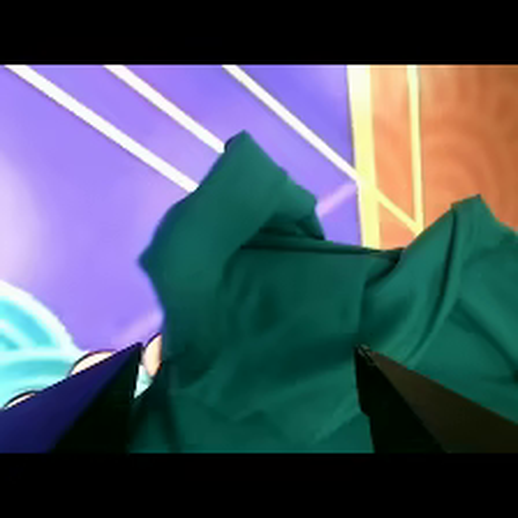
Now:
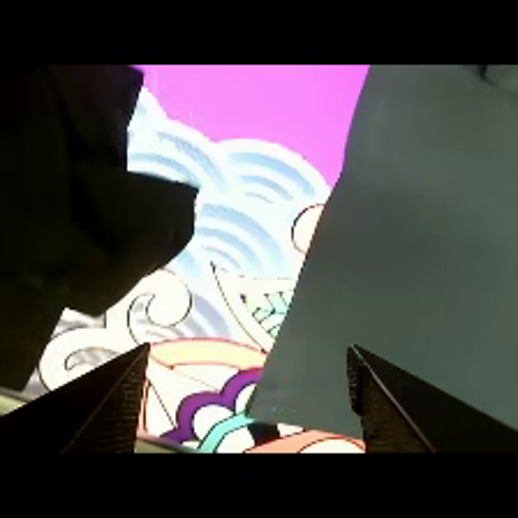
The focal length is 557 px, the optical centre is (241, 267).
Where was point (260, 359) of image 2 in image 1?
out of view
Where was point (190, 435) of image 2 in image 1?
out of view
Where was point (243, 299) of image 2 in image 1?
out of view
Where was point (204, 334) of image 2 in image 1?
out of view
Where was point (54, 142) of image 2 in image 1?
out of view
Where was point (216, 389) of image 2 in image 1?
out of view
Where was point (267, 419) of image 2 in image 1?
out of view
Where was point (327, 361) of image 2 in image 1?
out of view
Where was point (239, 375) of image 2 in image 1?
out of view
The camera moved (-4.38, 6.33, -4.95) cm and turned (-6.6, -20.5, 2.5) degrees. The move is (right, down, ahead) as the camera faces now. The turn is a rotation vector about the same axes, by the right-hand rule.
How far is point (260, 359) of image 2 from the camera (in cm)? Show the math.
In image 1: out of view, so can't triangulate
Depth ≈ 34.4 cm
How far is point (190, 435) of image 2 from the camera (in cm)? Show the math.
In image 1: out of view, so can't triangulate
Depth ≈ 36.1 cm
